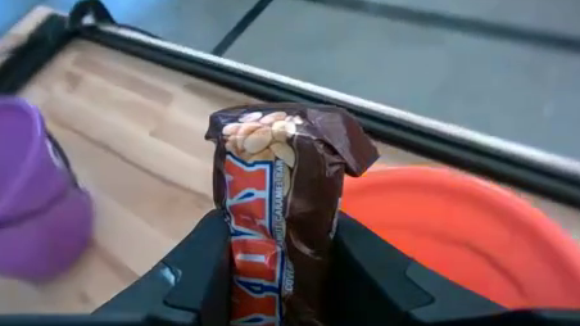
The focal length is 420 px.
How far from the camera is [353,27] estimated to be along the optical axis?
1.778 metres

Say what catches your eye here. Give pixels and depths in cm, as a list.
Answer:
- dark brown candy bar [272,250]: 8.6 cm

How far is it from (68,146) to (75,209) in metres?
0.165

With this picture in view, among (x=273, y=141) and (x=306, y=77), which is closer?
(x=273, y=141)

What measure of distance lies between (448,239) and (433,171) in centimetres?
4.2

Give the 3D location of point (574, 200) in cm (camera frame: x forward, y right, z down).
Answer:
(33.6, 21.1, 2.8)

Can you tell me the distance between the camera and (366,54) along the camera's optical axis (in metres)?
1.673

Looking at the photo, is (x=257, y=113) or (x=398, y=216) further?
(x=398, y=216)

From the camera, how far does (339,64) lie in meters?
1.678

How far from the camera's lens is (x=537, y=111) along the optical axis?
1.369 m

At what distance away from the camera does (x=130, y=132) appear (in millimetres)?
498

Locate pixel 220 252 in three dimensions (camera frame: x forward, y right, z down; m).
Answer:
(0.078, -0.013, 0.017)

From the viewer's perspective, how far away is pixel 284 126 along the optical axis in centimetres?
8.5

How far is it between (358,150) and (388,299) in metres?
0.035

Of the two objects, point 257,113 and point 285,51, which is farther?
point 285,51

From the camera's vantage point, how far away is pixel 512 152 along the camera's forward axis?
14.13 inches

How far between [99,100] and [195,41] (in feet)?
5.039

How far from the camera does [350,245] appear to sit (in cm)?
8.4
